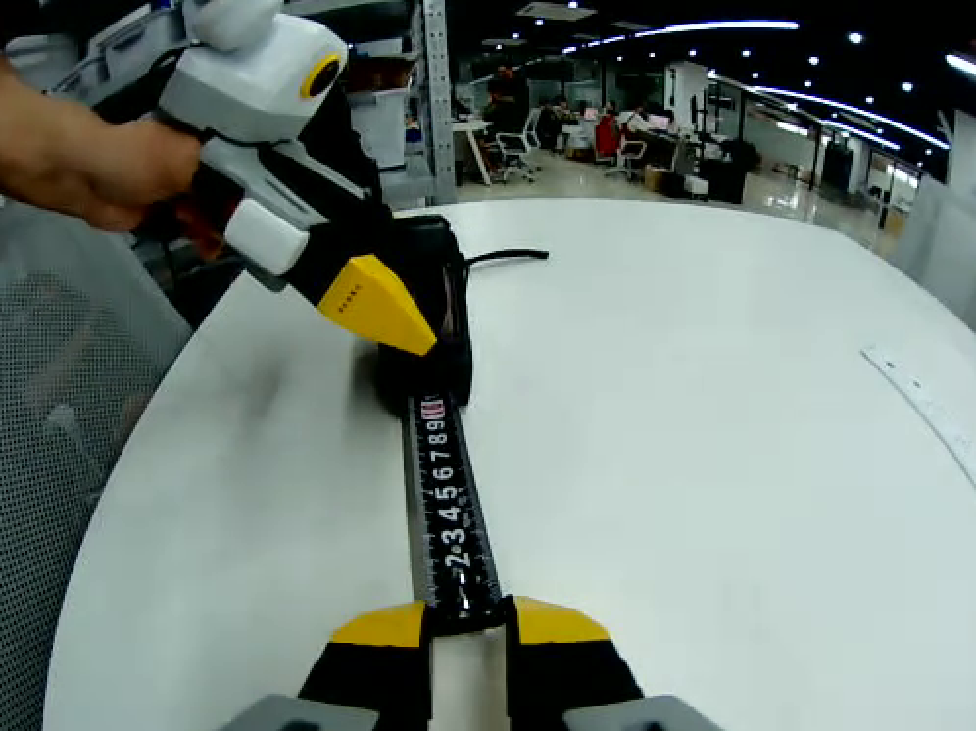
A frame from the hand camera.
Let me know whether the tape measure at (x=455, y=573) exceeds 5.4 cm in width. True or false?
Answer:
false
